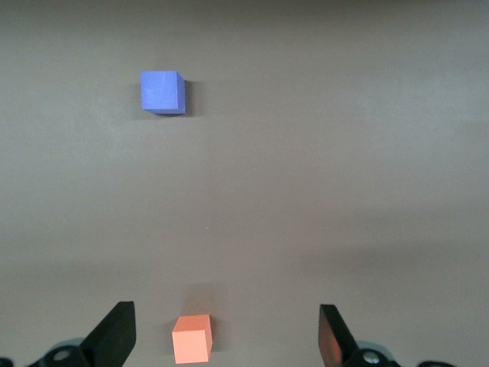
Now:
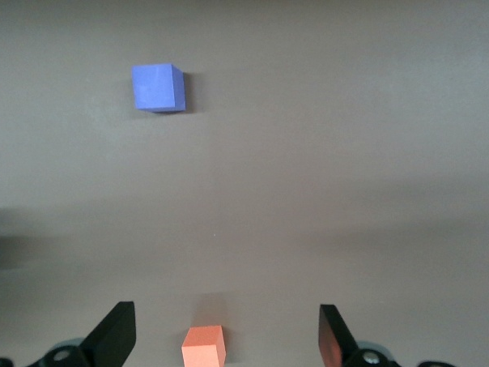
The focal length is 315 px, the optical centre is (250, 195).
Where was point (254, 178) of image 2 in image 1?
[245, 177]
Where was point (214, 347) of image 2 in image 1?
[202, 332]
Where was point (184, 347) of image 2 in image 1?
[174, 332]
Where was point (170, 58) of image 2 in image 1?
[174, 67]
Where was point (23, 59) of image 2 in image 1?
[36, 60]
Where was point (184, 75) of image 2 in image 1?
[185, 83]
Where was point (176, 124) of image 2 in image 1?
[176, 125]
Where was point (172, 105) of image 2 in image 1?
[176, 108]
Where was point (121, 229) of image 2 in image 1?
[119, 221]
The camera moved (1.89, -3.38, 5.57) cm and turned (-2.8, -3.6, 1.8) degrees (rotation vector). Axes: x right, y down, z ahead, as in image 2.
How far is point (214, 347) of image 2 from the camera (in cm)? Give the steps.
Match in image 1: (202, 332)
Lens distortion: small
Without the rotation = (202, 332) rotated by (2.8, 3.6, -1.8) degrees = (227, 314)
Disparity in y = 314 - 347 = -33 px
Pixels from centre = 314 - 195 = 119 px
Depth = (focal length · move down - pixels from centre · move ahead) / disparity = (315 · (-3.38) - 119 · 5.57) / (-33) = (-1064.7 - 662.83) / (-33) = -1727.53 / (-33) = 52.3 cm
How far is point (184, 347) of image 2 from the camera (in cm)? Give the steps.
Match in image 1: (174, 332)
Lens distortion: small
Without the rotation = (174, 332) rotated by (2.8, 3.6, -1.8) degrees = (200, 314)
Disparity in y = 314 - 347 = -33 px
Pixels from centre = 314 - 195 = 119 px
Depth = (focal length · move down - pixels from centre · move ahead) / disparity = (315 · (-3.38) - 119 · 5.57) / (-33) = (-1064.7 - 662.83) / (-33) = -1727.53 / (-33) = 52.3 cm
